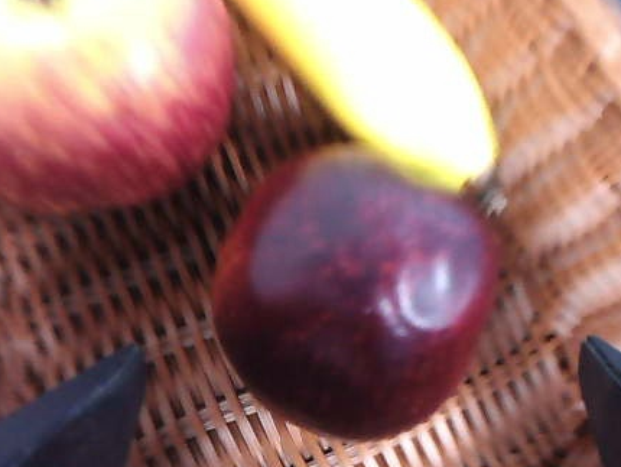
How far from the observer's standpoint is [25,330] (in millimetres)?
177

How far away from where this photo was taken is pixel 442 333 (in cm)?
12.9

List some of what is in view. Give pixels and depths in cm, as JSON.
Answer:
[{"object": "wicker basket", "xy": [613, 145], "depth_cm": 14.9}, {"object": "plum", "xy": [354, 289], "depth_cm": 12.5}, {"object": "yellow banana", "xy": [324, 15], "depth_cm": 15.9}, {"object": "larger red-yellow fruit", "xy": [58, 41], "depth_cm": 12.7}]

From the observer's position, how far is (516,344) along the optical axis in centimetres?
18.3

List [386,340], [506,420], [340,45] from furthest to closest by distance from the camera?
[506,420], [340,45], [386,340]

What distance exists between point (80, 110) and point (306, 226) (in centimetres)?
4.9

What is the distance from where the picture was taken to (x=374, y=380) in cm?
12.6

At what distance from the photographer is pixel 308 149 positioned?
0.194m

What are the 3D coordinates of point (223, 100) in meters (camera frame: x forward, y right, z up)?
(0.152, -0.020, 0.031)

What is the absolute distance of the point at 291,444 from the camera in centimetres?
17.7

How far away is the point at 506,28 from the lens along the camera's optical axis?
0.166 m

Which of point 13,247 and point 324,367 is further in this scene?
point 13,247

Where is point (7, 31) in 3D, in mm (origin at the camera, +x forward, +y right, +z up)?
(127, -56, 38)

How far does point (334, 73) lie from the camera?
0.520 ft

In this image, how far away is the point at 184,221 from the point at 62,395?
8.8 cm

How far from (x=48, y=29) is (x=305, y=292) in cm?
7.0

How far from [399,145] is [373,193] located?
0.098ft

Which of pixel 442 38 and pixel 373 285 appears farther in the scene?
pixel 442 38
